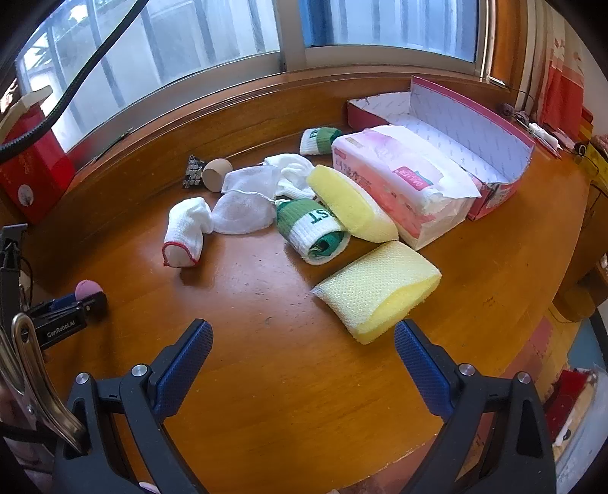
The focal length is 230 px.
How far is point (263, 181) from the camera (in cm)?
22.5
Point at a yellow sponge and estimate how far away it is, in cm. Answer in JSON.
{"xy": [374, 292], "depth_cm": 15.5}
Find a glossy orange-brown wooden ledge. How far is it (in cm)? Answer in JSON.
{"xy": [292, 407], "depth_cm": 14.2}
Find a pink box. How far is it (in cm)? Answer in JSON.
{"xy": [486, 144], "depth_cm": 26.3}
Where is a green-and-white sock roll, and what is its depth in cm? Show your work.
Pixel: (307, 225)
Edge pixels: (291, 244), (329, 210)
Size in pixels = sqrt((329 - 291)^2 + (244 - 210)^2) = 51 px
Real size: about 4.3 cm
Depth = focal length * real size / size in pixels = 230 * 4.3 / 51 = 19.4 cm
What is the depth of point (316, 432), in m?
0.129
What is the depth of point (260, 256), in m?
0.218
